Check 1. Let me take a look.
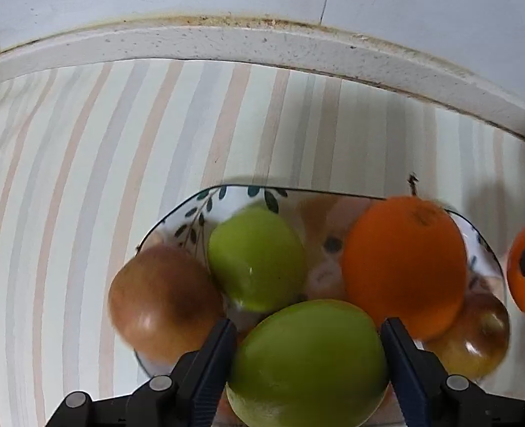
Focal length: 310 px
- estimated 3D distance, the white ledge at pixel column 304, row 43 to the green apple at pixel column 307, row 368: 234 mm
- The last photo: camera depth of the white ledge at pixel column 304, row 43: 222 mm
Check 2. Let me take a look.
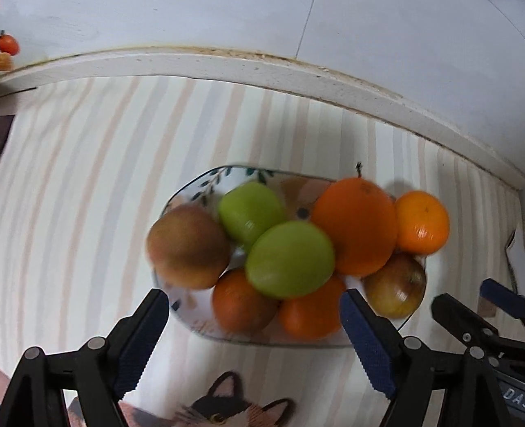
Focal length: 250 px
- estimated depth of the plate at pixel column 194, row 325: 191 mm
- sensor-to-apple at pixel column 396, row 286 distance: 185 mm
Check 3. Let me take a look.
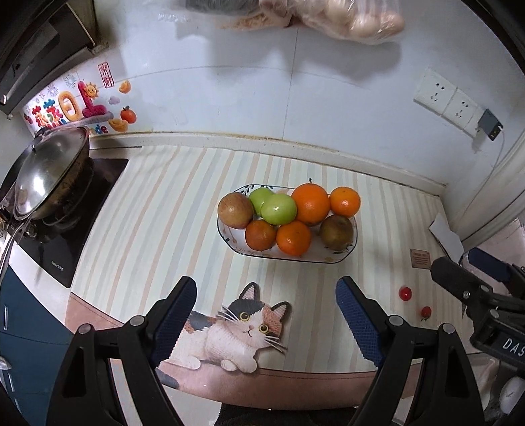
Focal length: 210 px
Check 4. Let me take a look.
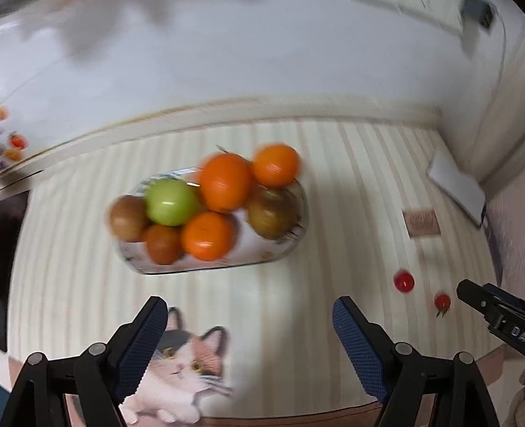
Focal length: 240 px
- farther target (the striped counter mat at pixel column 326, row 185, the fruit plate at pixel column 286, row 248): The striped counter mat
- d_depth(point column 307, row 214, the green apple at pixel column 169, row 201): 82 mm
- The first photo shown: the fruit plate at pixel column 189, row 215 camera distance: 196 mm
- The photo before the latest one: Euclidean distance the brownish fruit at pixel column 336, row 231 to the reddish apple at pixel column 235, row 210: 178 mm
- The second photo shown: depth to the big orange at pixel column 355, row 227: 177 mm
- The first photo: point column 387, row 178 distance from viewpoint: 228 mm
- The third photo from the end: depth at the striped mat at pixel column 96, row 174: 237 mm
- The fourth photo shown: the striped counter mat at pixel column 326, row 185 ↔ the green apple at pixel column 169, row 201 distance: 232 mm
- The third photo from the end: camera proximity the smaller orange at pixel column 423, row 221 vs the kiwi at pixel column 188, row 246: The kiwi
